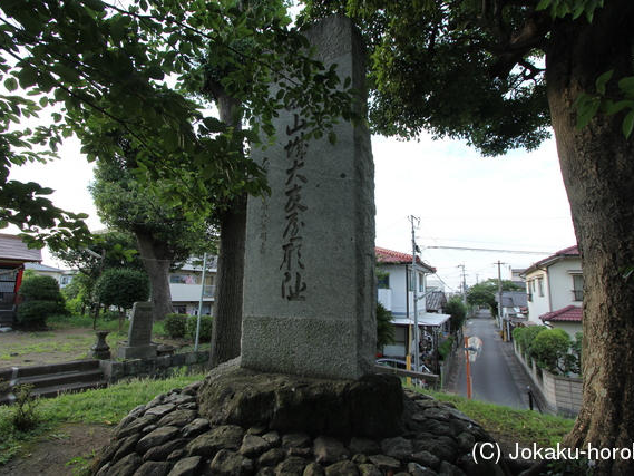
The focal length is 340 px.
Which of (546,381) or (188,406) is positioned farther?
(546,381)

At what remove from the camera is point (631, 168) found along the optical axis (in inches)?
109

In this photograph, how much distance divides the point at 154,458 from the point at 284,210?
2.03 m

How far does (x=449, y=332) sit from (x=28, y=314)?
2390cm

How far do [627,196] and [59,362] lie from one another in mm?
10040

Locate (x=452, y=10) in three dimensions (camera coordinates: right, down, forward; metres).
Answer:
(1.97, -3.28, 4.88)

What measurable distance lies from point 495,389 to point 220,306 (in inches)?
479

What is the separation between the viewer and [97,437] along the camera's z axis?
132 inches

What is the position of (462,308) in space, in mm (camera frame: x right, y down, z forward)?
(12481, 5995, 28828)

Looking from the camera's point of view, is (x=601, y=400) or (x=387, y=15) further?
(x=387, y=15)

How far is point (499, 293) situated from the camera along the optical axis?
2911 centimetres

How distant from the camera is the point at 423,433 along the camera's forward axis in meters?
2.44

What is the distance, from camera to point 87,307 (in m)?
16.5

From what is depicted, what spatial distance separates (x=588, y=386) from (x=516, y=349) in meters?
20.5

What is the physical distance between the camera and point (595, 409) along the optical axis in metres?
2.71

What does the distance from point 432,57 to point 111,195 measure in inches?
388

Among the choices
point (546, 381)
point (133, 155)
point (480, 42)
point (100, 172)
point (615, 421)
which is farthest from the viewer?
point (100, 172)

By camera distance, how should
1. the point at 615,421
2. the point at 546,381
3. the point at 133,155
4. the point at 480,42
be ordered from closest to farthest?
the point at 615,421, the point at 480,42, the point at 133,155, the point at 546,381

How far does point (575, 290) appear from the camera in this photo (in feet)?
47.0

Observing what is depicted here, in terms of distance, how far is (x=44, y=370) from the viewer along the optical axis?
702cm

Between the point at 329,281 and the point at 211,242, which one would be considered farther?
the point at 211,242

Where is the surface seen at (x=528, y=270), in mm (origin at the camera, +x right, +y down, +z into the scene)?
(11894, 1814, 18870)

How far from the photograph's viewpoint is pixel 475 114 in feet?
17.5
